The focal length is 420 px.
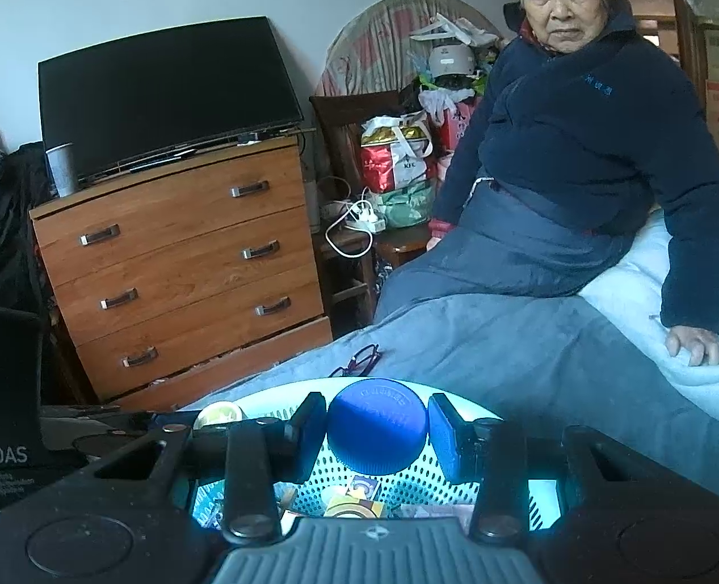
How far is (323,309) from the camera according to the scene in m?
1.423

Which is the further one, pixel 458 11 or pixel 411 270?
pixel 458 11

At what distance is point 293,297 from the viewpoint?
135.1 cm

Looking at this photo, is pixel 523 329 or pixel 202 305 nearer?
pixel 523 329

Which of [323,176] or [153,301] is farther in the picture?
[323,176]

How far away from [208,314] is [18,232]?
2.249 feet

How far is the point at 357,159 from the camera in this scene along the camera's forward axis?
162.1cm

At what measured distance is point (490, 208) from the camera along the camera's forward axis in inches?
31.34

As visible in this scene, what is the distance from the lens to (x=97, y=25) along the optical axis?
1.072m

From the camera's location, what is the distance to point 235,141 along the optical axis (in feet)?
4.204

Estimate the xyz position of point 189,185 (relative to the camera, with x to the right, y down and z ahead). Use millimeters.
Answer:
(-474, -298, 1083)

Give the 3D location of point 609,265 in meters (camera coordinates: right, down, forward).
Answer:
(0.487, -0.055, 0.722)

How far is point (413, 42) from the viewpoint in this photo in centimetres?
170.1

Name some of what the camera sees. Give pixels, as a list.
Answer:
- blue-capped bottle [376, 425]

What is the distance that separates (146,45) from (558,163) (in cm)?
137.1

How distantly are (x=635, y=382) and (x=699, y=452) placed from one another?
163 millimetres

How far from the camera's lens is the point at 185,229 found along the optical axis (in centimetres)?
111.1

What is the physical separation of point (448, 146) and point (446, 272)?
1.014 metres
